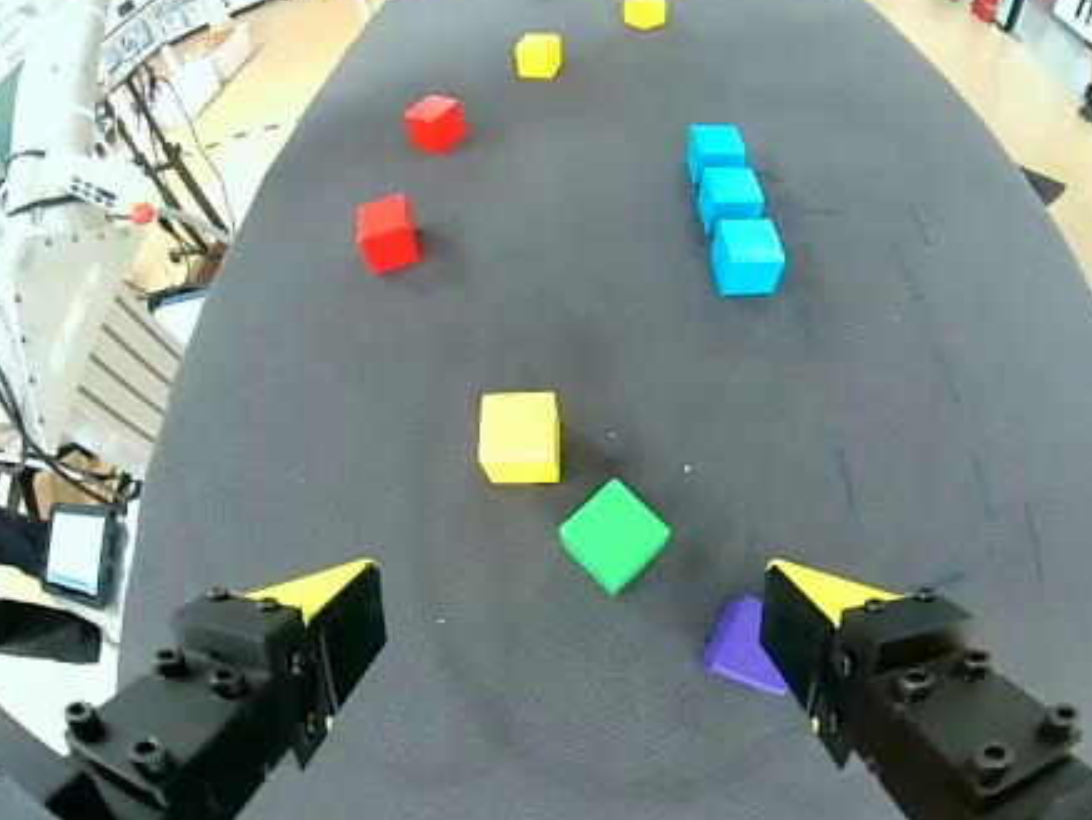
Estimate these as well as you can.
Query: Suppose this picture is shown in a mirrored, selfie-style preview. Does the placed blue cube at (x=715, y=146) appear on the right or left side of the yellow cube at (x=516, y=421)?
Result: left
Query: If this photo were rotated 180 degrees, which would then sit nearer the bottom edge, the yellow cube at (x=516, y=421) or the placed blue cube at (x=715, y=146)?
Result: the placed blue cube
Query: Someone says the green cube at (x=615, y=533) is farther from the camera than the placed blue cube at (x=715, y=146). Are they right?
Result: no
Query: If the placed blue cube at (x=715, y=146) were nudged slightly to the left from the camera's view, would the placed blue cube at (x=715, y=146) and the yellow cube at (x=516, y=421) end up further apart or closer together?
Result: closer together
